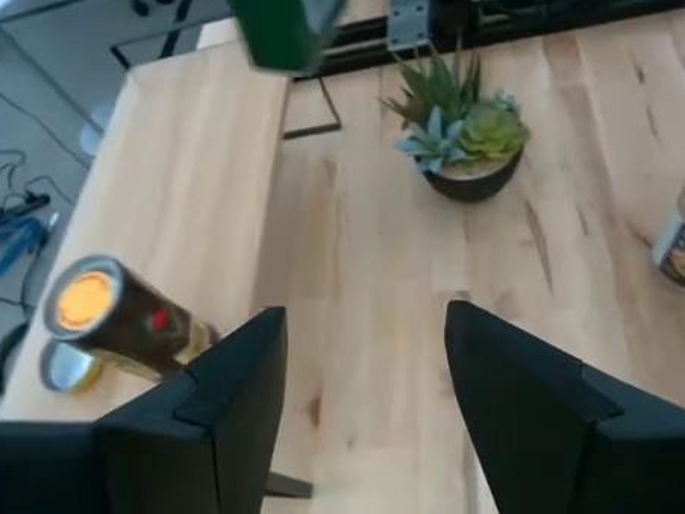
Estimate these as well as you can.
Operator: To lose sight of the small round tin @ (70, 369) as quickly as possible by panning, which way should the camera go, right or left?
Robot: Right.
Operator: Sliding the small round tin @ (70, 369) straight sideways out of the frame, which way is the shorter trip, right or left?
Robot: Left.
